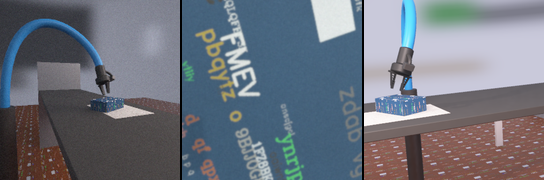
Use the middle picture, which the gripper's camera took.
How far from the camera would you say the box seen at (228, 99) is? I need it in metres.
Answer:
About 0.107 metres.
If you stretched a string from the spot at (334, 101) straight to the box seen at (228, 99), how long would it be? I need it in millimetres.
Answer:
About 32 millimetres.
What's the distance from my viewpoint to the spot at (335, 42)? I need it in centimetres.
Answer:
About 11.2 centimetres.
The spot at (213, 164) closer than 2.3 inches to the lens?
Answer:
No.
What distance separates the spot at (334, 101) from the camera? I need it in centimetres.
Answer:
About 11.7 centimetres.
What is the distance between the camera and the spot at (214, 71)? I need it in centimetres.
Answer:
About 10.3 centimetres.
